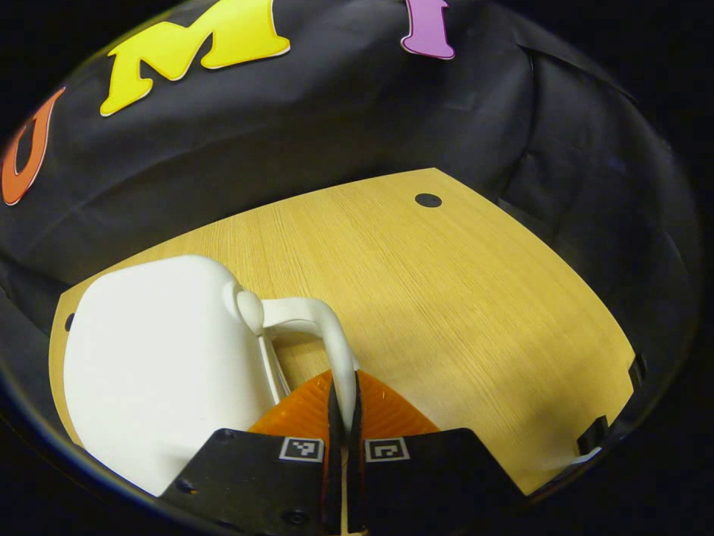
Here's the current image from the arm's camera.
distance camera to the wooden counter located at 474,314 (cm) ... 30.0
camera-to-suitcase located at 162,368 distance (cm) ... 11.1
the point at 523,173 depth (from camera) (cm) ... 55.6
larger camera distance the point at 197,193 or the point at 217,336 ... point at 197,193
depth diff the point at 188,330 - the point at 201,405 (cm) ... 2.8
